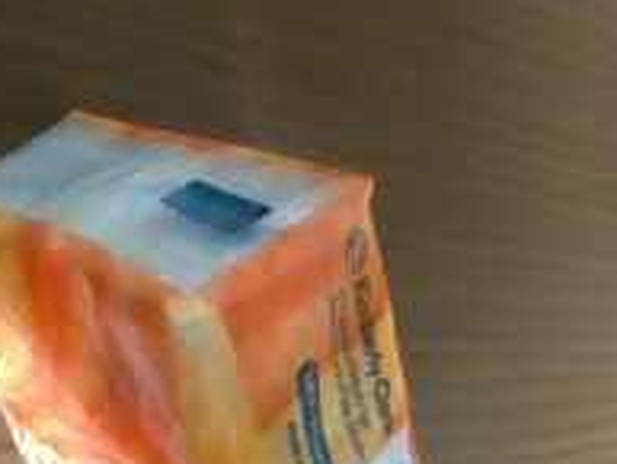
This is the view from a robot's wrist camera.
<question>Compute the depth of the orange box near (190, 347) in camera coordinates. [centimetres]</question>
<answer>8.9 centimetres</answer>
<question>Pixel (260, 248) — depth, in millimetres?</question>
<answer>94 millimetres</answer>
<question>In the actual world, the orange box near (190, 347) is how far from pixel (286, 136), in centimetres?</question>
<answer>7.3 centimetres</answer>
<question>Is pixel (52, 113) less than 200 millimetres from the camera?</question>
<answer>yes</answer>
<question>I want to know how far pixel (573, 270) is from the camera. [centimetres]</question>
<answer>22.6 centimetres</answer>
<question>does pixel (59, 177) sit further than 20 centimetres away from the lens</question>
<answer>no</answer>
